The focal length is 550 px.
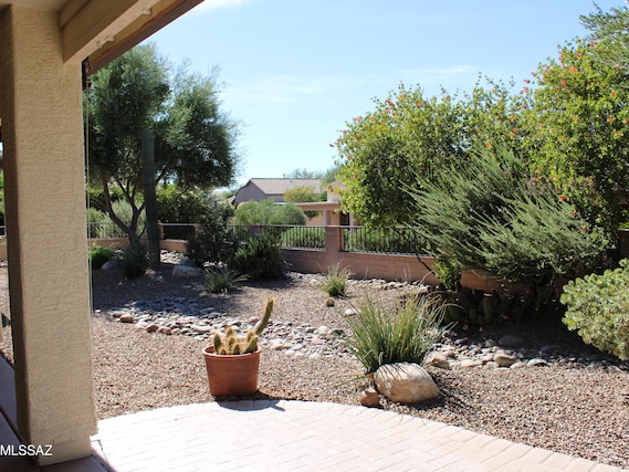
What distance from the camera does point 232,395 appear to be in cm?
518

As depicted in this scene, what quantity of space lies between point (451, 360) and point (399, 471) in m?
4.14

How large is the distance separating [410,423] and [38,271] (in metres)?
3.09

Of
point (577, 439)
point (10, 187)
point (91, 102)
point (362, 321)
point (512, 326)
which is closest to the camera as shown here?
point (10, 187)

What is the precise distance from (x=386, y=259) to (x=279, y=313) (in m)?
3.89

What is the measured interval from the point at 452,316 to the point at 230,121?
431 inches

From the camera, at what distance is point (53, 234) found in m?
3.22

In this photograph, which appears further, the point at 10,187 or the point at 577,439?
the point at 577,439

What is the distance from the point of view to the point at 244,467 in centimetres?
355

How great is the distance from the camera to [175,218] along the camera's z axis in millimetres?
22044

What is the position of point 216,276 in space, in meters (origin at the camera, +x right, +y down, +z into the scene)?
(-2.25, 0.94, 12.60)

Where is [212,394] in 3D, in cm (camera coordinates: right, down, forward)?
(-96, 149, 521)

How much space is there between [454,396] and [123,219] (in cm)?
1791

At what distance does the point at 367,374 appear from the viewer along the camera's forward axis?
5.65 m

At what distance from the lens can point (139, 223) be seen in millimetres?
20427

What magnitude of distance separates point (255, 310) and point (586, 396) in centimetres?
661

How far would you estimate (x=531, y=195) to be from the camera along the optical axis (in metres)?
8.64

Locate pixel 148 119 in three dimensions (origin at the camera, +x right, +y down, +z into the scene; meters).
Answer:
(-4.67, -3.27, 15.51)

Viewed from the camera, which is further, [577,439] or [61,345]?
[577,439]

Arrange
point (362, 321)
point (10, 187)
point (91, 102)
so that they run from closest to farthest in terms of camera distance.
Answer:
point (10, 187) < point (362, 321) < point (91, 102)

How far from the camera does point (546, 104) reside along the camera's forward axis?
8.28 m

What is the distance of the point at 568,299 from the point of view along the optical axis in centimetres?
532

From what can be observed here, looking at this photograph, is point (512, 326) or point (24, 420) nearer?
point (24, 420)
